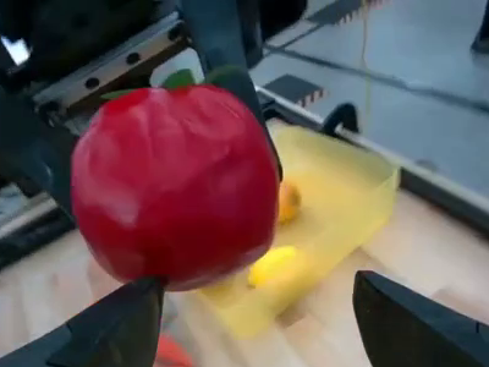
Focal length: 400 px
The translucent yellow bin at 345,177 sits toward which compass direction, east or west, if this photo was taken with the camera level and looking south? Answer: west
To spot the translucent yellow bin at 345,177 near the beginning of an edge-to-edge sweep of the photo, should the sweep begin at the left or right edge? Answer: right
